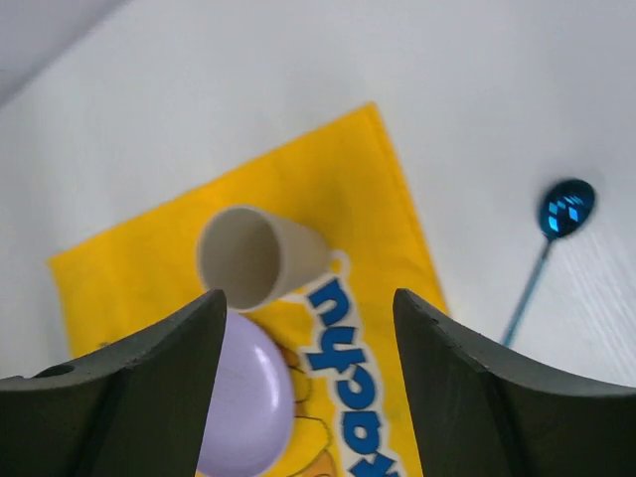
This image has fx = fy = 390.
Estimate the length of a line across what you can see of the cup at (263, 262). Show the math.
True size ≈ 8.4 cm
Endpoints: (235, 206), (281, 296)
Size in the image = sqrt((281 - 235)^2 + (296 - 206)^2) = 101 px
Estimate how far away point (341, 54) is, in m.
0.414
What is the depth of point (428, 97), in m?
0.377
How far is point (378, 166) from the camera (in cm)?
39.6
